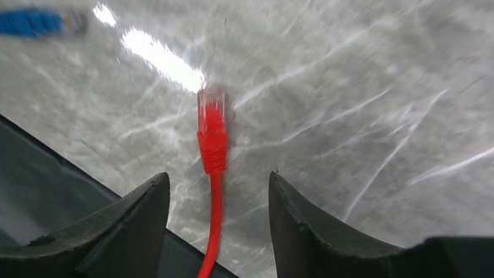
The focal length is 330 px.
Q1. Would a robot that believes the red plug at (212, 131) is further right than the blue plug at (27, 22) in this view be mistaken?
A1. no

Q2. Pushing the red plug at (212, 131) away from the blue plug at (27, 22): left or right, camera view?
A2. right

